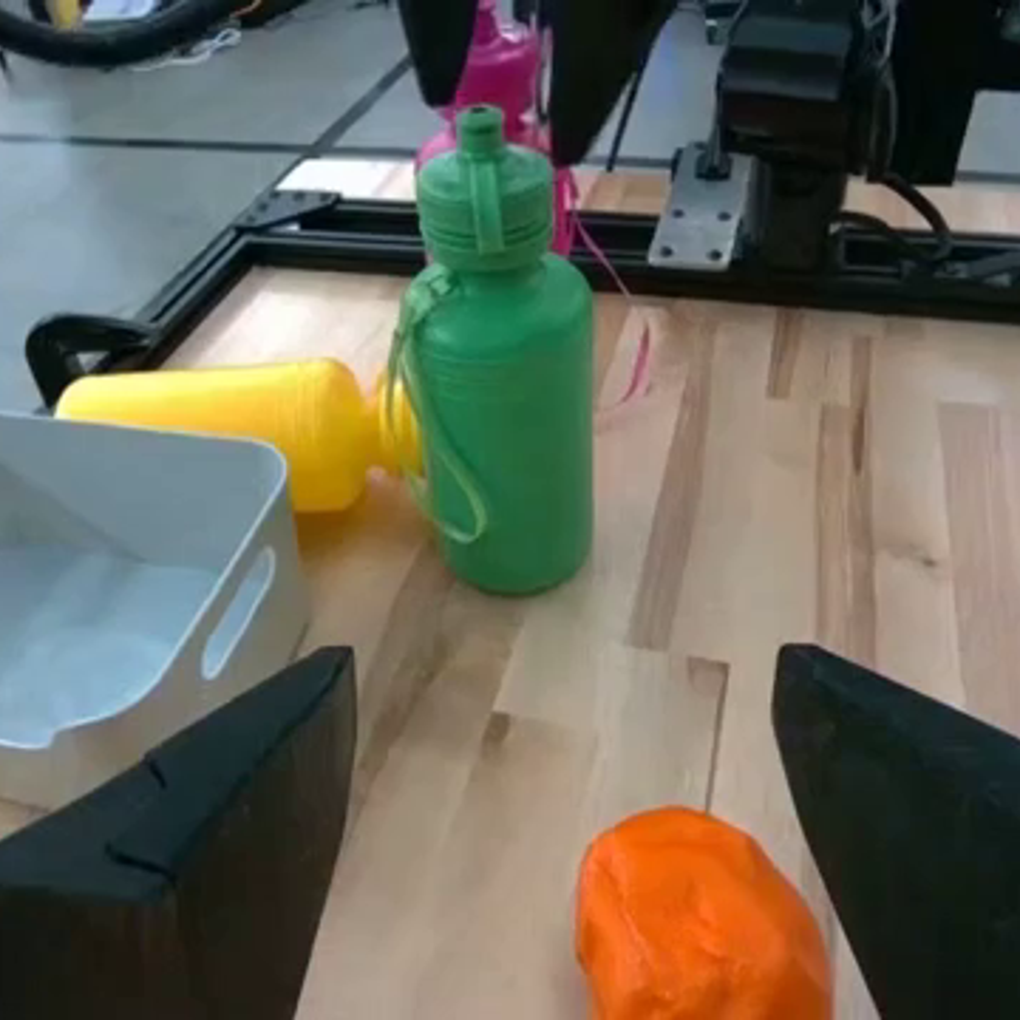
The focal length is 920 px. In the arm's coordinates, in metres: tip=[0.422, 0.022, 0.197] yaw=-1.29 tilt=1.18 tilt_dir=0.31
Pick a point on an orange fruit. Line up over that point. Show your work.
Orange fruit: at (709, 913)
Where the gripper would land: below the image
Gap right in the image ≈ 0.035 m
Gap up in the image ≈ 0.039 m
Image right, in the arm's axes = (cos(yaw), sin(yaw)) = (cos(-1.29), sin(-1.29)) = (0.277, -0.961)
Image up, in the arm's axes = (-sin(yaw), cos(yaw)) = (0.961, 0.277)
Move = gap right × image right + gap up × image up = 0.035 × (0.277, -0.961) + 0.039 × (0.961, 0.277) = (0.047, -0.023) m
Target = tip + move = (0.422, 0.022) + (0.047, -0.023) = (0.469, -0.001) m
Length of the move = √(0.047² + (-0.023)²) = 0.052 m
Lined up already (within 0.02 m)? 0.052 ≥ 0.02, so no
